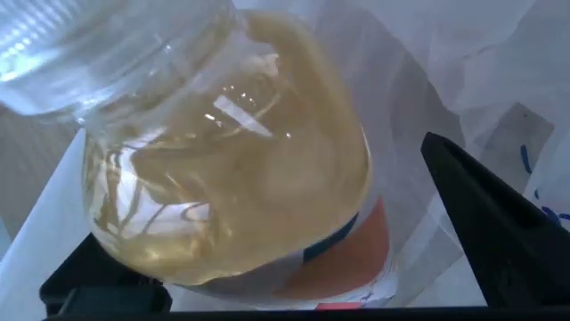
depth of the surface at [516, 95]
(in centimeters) 15.1 centimeters
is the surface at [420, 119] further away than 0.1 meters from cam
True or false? True
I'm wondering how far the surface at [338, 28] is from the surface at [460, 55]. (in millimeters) 70 millimeters
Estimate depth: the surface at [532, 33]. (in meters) 0.129 meters
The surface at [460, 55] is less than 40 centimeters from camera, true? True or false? True
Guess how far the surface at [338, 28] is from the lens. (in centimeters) 17.1 centimeters
